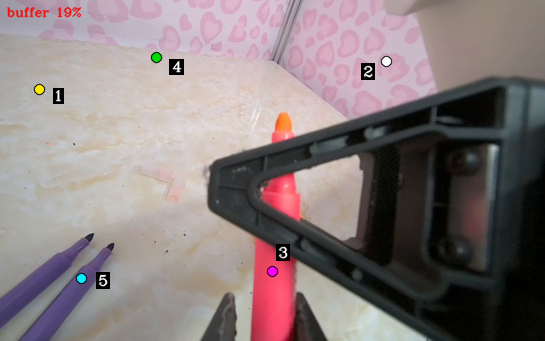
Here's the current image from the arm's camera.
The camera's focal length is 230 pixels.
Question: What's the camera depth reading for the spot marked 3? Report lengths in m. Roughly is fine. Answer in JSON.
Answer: {"estimate_m": 0.08}

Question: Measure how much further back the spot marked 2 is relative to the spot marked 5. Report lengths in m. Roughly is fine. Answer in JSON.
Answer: {"estimate_m": 0.50}

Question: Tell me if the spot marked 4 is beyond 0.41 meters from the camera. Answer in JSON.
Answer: {"estimate": true}

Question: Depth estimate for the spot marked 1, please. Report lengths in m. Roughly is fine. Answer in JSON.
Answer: {"estimate_m": 0.31}

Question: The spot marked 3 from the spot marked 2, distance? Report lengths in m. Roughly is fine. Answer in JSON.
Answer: {"estimate_m": 0.75}

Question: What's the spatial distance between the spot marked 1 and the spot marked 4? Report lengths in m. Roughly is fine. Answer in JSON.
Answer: {"estimate_m": 0.25}

